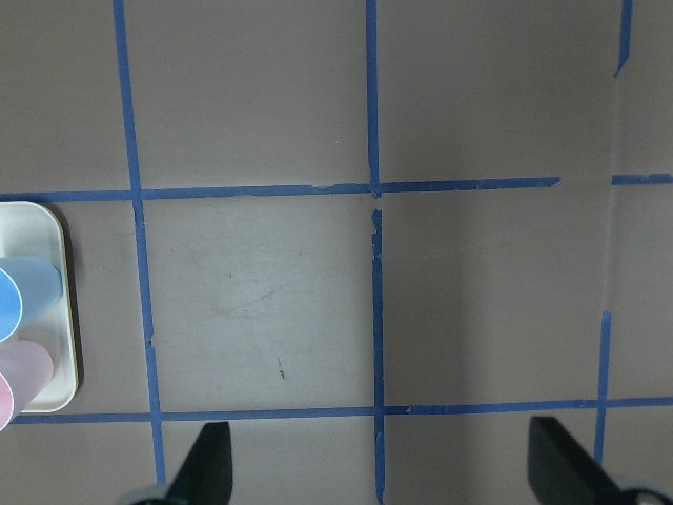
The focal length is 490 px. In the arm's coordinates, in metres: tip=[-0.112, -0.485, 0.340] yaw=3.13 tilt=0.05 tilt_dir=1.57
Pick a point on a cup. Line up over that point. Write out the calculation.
Cup: pixel (32, 288)
Where the gripper would land: (351, 259)
Error right in the image ≈ -0.304 m
Error up in the image ≈ -0.018 m
Image right, in the arm's axes = (cos(yaw), sin(yaw)) = (cos(3.13), sin(3.13)) = (-1.000, 0.012)
Image up, in the arm's axes = (-sin(yaw), cos(yaw)) = (-0.012, -1.000)
Move = error right · image right + error up · image up = -0.304 · (-1.000, 0.012) + (-0.018) · (-0.012, -1.000) = (0.304, 0.014) m
Goal = tip + move = (-0.112, -0.485) + (0.304, 0.014) = (0.192, -0.471) m
Length of the move = √(0.304² + 0.014²) = 0.304 m
Lined up before moving (within 0.02 m)? 0.304 ≥ 0.02, so no
